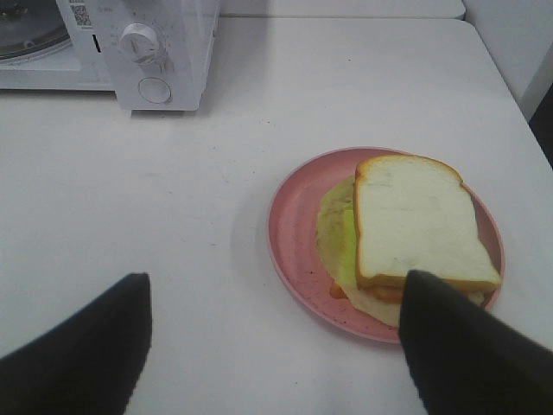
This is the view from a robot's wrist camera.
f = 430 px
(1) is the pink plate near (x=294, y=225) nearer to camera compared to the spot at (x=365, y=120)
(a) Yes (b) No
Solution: (a) Yes
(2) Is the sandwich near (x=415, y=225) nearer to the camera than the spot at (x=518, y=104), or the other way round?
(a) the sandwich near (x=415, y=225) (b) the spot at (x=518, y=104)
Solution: (a) the sandwich near (x=415, y=225)
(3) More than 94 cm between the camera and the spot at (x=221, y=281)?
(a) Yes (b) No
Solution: (b) No
